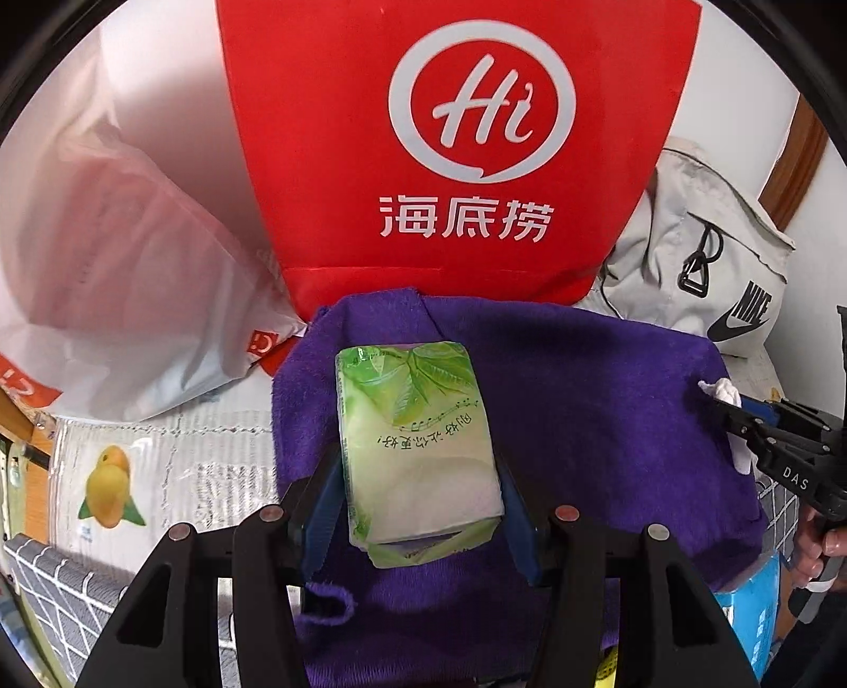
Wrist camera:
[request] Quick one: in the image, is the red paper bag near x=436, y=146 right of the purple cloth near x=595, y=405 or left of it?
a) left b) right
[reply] a)
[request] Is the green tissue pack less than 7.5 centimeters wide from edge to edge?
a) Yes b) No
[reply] a)
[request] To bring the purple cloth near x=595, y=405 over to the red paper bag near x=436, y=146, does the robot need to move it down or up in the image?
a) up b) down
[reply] a)
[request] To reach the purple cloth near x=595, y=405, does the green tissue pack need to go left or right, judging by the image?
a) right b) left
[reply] a)
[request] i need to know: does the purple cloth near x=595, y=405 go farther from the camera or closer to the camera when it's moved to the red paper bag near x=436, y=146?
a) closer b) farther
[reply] a)
